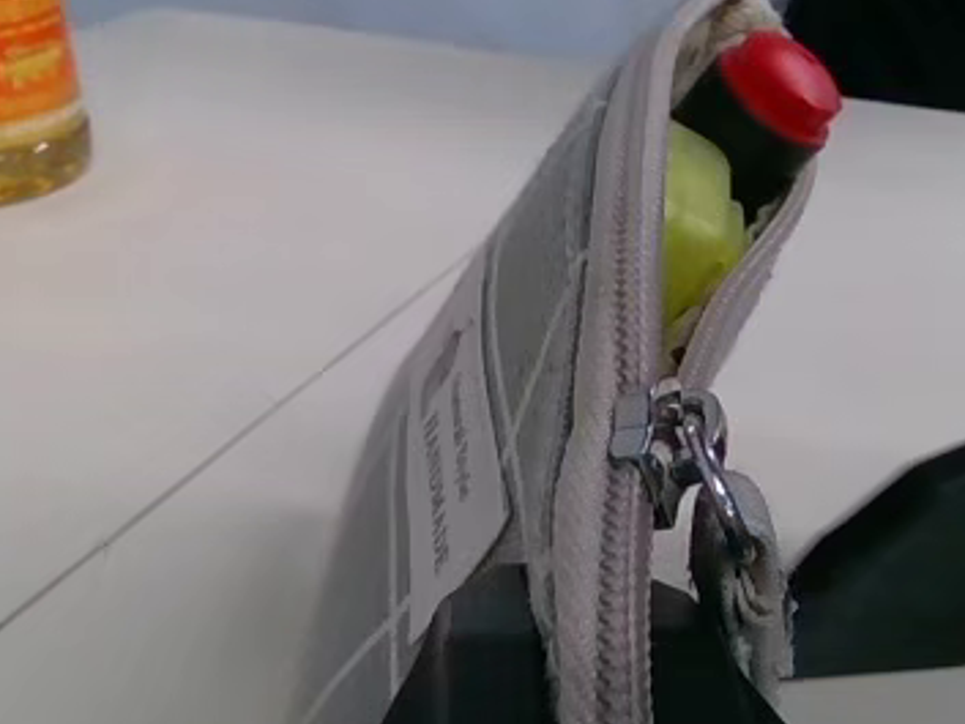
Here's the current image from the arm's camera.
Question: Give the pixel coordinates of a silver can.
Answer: I can't answer that: there isn't a silver can in the photo.

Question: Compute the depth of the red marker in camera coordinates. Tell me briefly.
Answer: 0.129 m from the camera.

